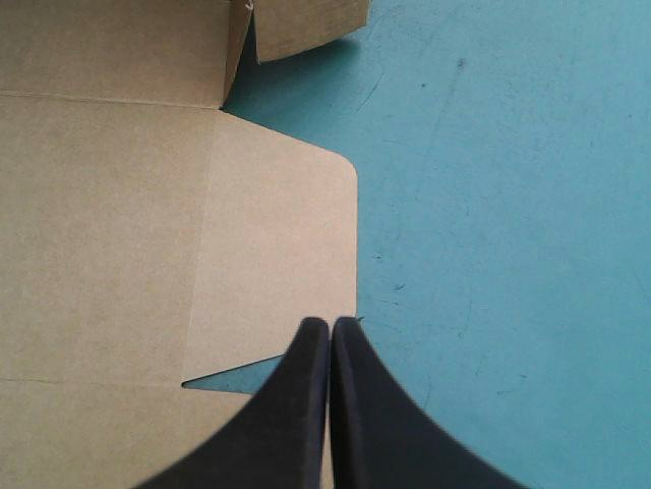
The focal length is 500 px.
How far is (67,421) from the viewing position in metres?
0.263

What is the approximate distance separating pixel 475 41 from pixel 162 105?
0.791ft

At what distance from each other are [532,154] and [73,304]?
1.028 ft

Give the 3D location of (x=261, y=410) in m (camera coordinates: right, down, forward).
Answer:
(-0.010, 0.030, 0.079)

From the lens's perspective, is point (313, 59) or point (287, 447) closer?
point (287, 447)

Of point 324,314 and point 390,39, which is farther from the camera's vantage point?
point 390,39

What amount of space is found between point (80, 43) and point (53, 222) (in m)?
0.134

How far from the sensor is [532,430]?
0.950 feet

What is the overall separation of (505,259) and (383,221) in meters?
0.082

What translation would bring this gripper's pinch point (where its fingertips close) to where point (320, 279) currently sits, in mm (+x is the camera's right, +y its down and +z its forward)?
(-3, 4, 185)

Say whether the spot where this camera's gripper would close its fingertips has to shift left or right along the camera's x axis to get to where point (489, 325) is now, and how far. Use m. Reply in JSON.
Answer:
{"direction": "right", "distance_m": 0.100}

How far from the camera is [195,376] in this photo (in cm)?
27.8

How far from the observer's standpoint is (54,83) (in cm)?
34.0

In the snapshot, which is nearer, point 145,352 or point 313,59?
point 145,352

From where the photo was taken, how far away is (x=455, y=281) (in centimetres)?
31.8

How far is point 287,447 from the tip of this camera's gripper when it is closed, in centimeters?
5.4

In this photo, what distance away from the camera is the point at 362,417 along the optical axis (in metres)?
0.078

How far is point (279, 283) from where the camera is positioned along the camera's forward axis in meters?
0.303

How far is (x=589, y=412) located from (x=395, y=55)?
27.1cm

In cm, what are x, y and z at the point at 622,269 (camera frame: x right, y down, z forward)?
(19.5, 3.2, 33.3)

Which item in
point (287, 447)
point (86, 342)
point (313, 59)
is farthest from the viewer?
point (313, 59)

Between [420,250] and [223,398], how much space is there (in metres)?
0.149

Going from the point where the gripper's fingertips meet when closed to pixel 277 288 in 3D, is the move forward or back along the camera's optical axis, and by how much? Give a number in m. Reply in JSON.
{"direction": "forward", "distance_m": 0.179}

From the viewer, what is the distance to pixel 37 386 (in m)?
0.268

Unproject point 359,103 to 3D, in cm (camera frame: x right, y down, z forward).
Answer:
(2.5, -8.4, 36.2)

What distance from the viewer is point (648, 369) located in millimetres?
310

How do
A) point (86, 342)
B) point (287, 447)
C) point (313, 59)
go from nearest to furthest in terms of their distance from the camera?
point (287, 447), point (86, 342), point (313, 59)
